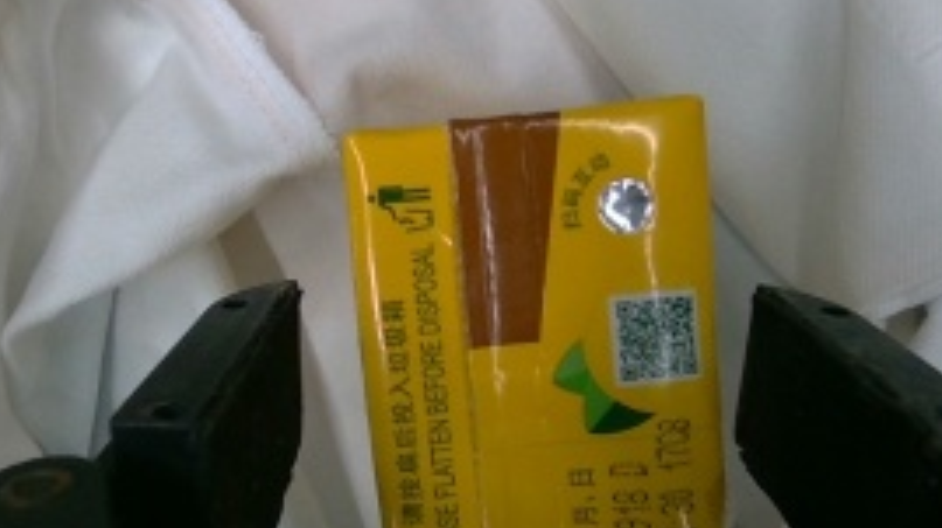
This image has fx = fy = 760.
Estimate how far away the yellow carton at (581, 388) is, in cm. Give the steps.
Physical size ~ 3.8 cm
Endpoints: (371, 410), (716, 375)
Apparent size = sqrt((716 - 371)**2 + (410 - 375)**2) = 347 px
Depth = focal length * physical size / apparent size = 760 * 3.8 / 347 = 8.3 cm
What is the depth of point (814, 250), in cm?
15.9
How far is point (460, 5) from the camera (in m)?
0.168
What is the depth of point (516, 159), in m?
0.082
